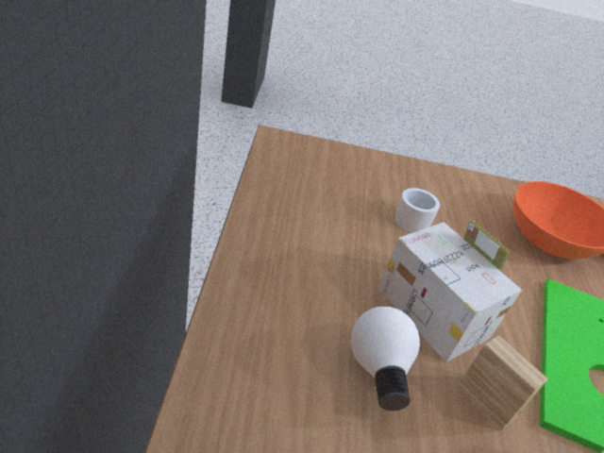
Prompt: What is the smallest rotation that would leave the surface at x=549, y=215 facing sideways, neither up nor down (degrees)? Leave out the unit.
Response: 52

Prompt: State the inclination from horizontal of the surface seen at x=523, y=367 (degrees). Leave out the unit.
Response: 0

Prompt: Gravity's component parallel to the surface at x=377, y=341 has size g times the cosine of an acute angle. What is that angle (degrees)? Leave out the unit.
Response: 42

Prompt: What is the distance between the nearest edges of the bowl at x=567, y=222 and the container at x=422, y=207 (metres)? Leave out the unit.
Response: 0.098

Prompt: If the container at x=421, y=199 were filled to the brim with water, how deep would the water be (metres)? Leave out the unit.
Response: 0.031

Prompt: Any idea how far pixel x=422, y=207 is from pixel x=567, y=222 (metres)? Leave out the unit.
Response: 0.207

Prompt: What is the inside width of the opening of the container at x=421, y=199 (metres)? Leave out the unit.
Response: 0.037

